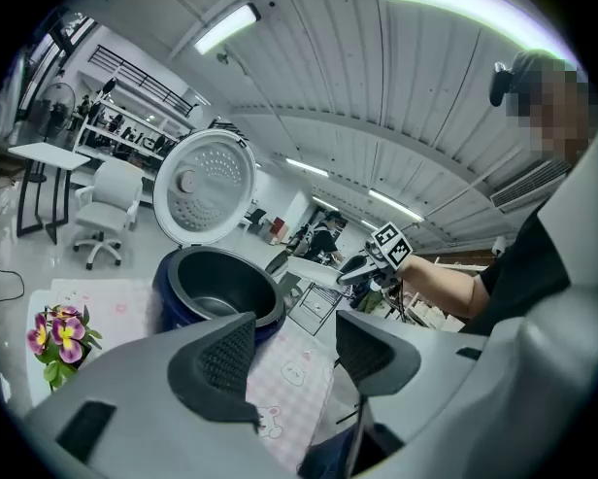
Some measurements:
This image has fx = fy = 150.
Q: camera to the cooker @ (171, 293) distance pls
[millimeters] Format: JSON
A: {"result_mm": 161}
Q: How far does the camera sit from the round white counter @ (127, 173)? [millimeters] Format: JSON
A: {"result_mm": null}
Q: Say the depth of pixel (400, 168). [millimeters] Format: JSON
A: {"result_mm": 2160}
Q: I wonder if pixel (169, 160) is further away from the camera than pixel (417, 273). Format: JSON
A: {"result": false}
